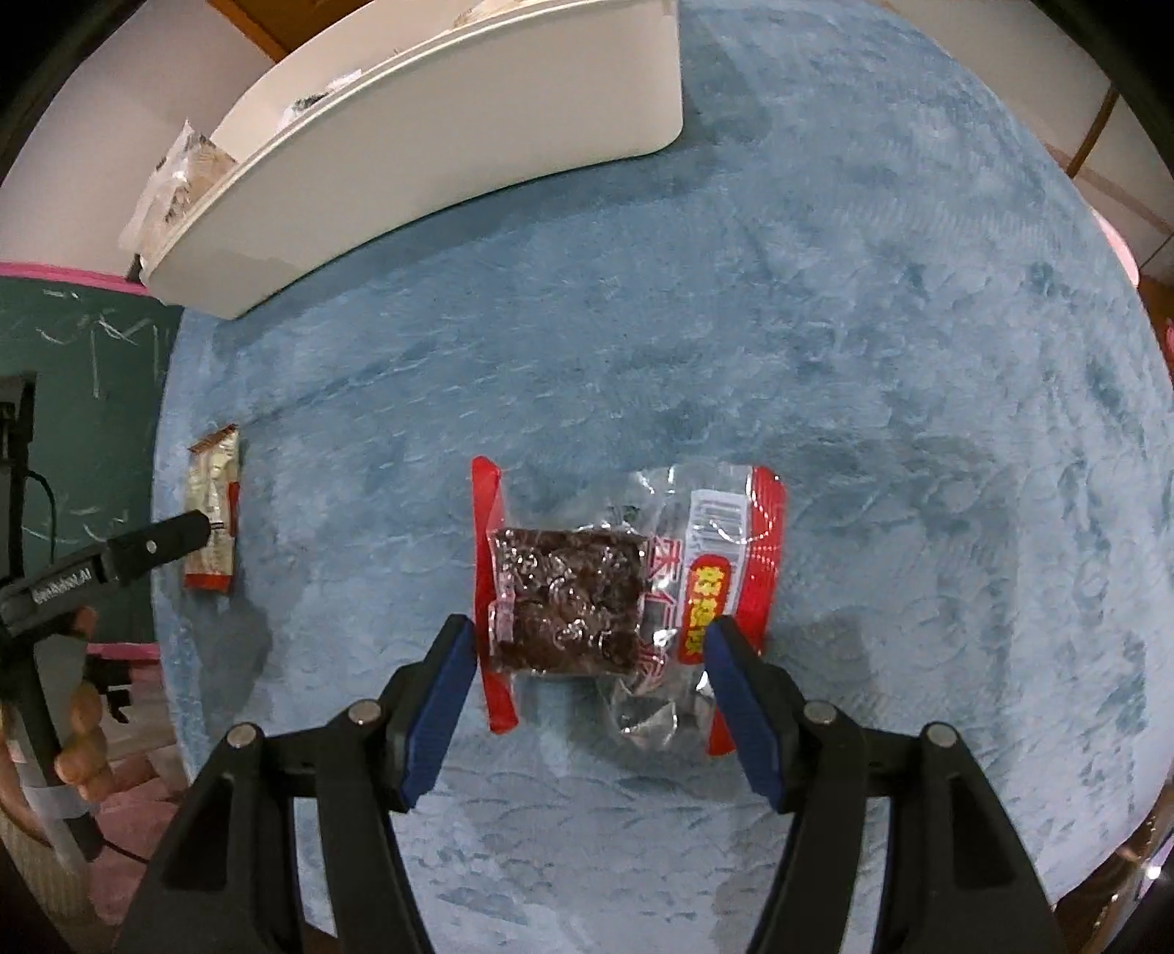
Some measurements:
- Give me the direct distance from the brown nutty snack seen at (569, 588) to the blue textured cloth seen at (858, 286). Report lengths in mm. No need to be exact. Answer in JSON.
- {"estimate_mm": 137}
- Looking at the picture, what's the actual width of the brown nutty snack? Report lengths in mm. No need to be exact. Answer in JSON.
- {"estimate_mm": 39}
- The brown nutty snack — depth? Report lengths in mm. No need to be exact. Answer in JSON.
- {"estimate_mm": 119}
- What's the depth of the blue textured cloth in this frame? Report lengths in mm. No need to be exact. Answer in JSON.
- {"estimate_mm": 119}
